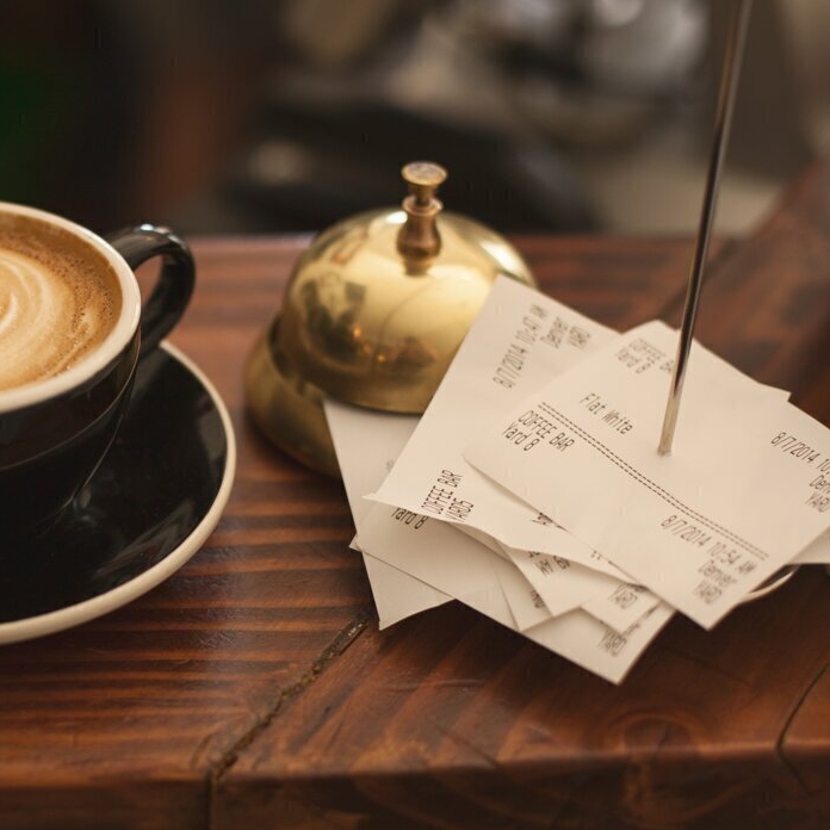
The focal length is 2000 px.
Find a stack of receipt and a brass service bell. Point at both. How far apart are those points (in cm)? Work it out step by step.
Stack of receipt: at (593, 483), depth ≈ 50.6 cm
Brass service bell: at (375, 316), depth ≈ 54.5 cm
Difference across the image ≈ 6.9 cm
Depth difference = 54.5 - 50.6 = 3.9 cm
Straight-line distance = √(difference across the image² + depth difference²) = √(6.9² + 3.9²) = 7.9 cm
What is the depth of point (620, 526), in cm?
49.7
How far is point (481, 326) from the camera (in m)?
0.542
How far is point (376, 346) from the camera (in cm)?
54.6
